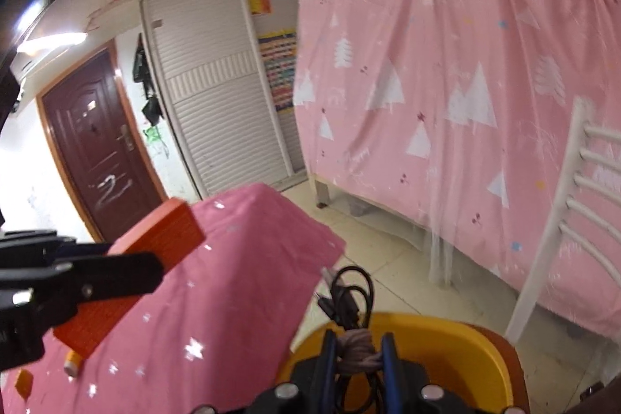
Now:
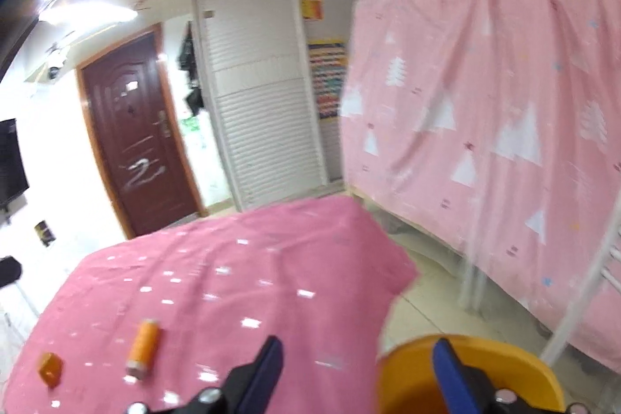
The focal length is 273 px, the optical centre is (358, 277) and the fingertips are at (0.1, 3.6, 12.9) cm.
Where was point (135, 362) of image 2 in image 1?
[68, 362]
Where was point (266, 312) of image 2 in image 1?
[159, 306]
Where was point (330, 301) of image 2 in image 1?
[208, 289]
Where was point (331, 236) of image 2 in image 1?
[227, 224]
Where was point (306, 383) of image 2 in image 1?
[172, 371]
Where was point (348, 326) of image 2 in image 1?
[216, 314]
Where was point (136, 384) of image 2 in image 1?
[73, 381]
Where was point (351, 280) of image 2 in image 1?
[231, 266]
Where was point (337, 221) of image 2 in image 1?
[238, 208]
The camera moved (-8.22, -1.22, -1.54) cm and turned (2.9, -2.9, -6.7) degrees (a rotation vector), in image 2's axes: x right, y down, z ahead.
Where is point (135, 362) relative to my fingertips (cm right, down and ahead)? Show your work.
Match in image 1: (68, 362)
Lens distortion: too large to triangulate
Depth by eye ≈ 14.2 cm
Right of the camera ≈ -16.4 cm
Down from the camera ≈ 6.3 cm
Offset = (right, down, depth) - fingertips = (-16.4, 6.3, 14.2) - (0.1, 3.6, 12.9) = (-16.5, 2.7, 1.3) cm
Is that point where the fingertips would close? no
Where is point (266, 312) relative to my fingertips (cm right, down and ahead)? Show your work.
Match in image 1: (159, 306)
Lens distortion: too large to triangulate
Depth by eye ≈ 19.6 cm
Right of the camera ≈ -7.0 cm
Down from the camera ≈ 2.7 cm
Offset = (right, down, depth) - fingertips = (-7.0, 2.7, 19.6) - (0.1, 3.6, 12.9) = (-7.1, -0.9, 6.7) cm
Is that point where the fingertips would close? no
